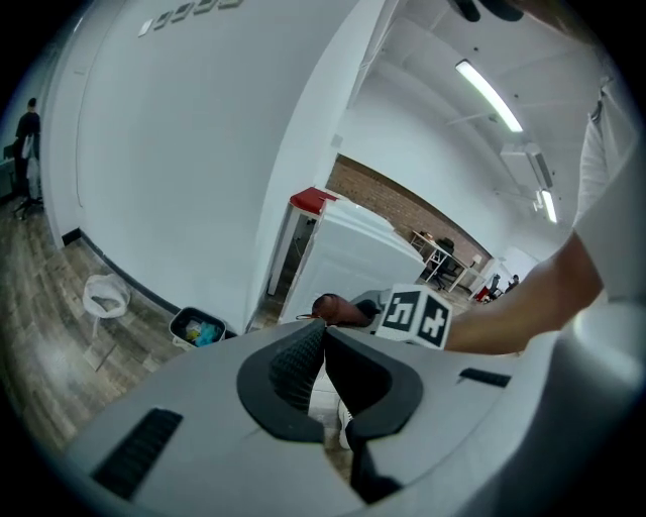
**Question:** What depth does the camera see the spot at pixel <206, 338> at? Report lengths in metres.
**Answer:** Approximately 0.52 m.

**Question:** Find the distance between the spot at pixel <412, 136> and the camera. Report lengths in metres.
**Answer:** Roughly 2.05 m from the viewpoint.

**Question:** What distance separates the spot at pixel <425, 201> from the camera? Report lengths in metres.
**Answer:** The depth is 2.64 m.

